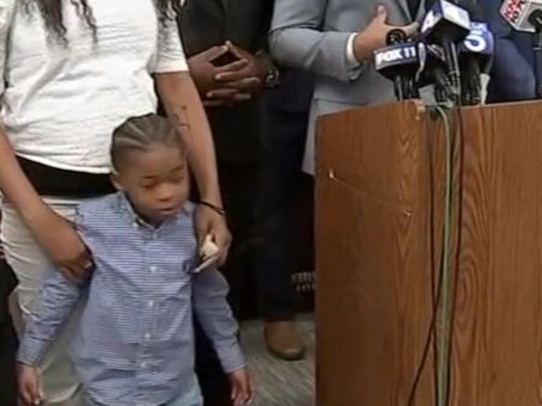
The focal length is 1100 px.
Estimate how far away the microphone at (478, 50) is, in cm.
187.1
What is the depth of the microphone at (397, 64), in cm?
189.1
